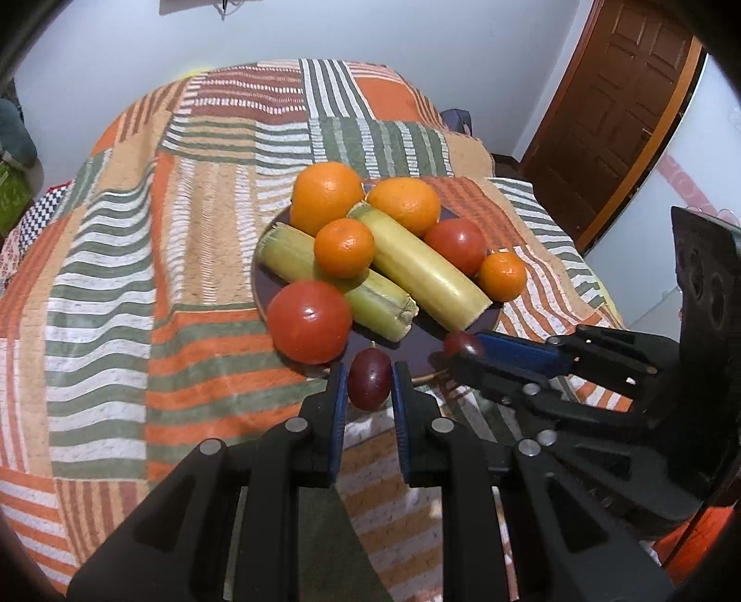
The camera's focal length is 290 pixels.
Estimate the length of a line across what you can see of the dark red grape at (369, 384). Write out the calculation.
Physical span: about 2.7 cm
Endpoints: (368, 410), (371, 347)
Apparent span = sqrt((371 - 368)^2 + (410 - 347)^2) = 63 px
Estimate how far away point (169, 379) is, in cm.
14.6
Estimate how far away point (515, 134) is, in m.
1.668
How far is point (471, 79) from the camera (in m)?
1.176
